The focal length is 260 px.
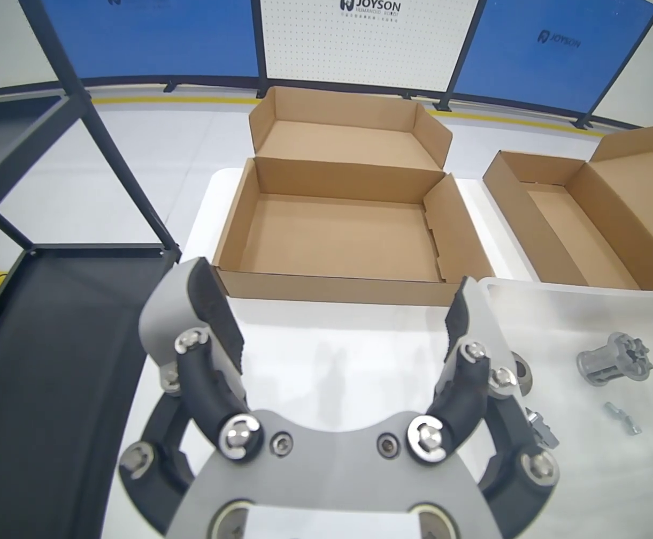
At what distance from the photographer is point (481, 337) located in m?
0.089

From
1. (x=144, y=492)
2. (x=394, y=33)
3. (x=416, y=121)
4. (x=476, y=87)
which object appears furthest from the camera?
(x=476, y=87)

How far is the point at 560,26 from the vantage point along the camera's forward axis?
4.722 feet

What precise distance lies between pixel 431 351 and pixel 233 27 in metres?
1.971

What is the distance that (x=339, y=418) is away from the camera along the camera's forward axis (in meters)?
0.262

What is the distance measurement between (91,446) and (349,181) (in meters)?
0.573

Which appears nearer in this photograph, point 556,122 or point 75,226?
point 75,226

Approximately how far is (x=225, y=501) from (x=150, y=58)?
2.244 metres

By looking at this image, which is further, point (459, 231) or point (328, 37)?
point (328, 37)

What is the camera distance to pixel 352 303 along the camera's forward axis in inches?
13.22

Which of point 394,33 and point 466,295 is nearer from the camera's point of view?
point 466,295

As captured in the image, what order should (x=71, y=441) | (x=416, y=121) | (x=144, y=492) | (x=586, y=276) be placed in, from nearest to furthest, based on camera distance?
1. (x=144, y=492)
2. (x=71, y=441)
3. (x=586, y=276)
4. (x=416, y=121)

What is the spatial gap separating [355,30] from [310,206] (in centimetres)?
165.6

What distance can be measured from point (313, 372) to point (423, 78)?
2.077 metres

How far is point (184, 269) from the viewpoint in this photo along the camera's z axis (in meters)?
0.095

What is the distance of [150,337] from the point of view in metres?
0.083

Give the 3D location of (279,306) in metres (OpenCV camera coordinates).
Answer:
(-0.059, 0.047, 0.324)

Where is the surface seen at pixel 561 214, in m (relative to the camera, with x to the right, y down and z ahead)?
(0.463, -0.107, 0.488)

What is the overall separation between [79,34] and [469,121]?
103.92 inches

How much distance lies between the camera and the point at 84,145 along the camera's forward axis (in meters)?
1.460

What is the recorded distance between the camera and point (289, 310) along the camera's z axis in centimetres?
32.3

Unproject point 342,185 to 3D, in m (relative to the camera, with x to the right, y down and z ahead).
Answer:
(0.027, -0.142, 0.432)

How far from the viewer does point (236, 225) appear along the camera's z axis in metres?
0.331
